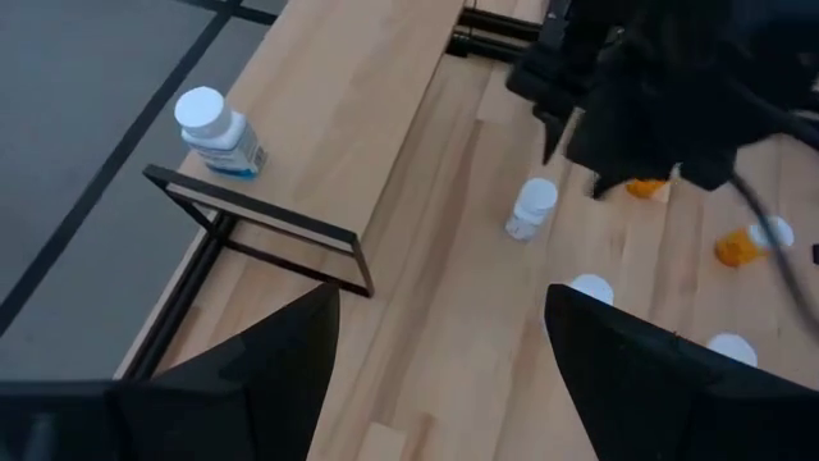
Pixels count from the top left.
Query: Which sideways error, right or left from the camera's view, does the gripper have when the cap at x=202, y=110 is the reference? Answer in JSON.
Result: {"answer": "right"}
Query: Which thirds line could the white bottle at x=218, y=132 reach without crossing the centre of the frame: left or right? Answer in JSON.
Result: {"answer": "left"}
Query: If you kept only the pixel columns with index above width / 2, would the white bottle at x=218, y=132 still be visible? Answer in JSON.
Result: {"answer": "no"}
